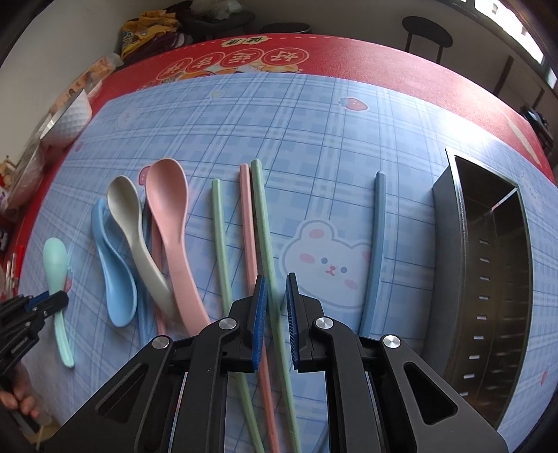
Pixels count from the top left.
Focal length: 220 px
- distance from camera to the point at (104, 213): 7 inches
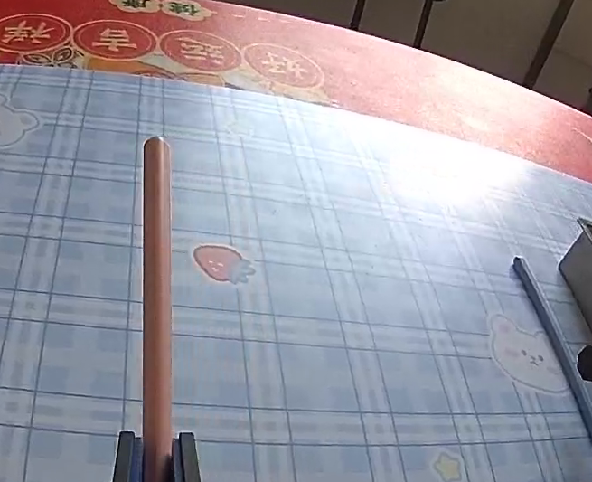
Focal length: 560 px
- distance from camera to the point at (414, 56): 24 inches
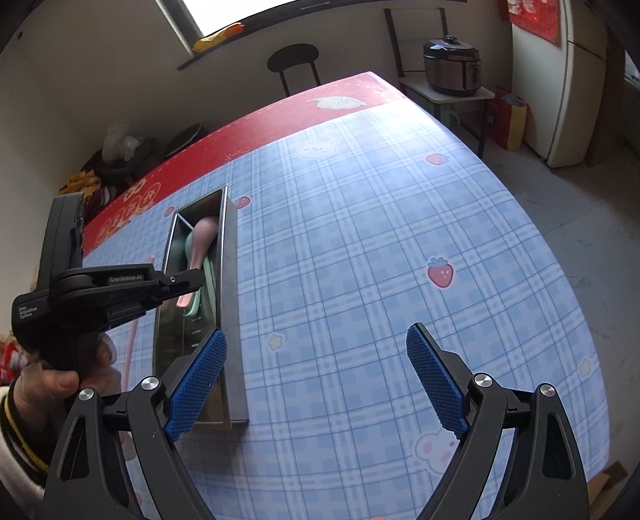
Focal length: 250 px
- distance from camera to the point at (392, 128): 13 inches
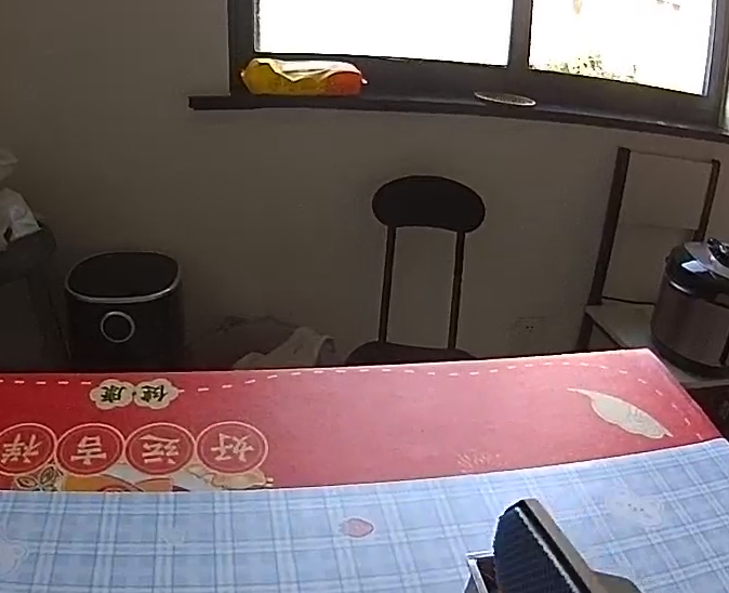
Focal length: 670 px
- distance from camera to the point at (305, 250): 58 inches
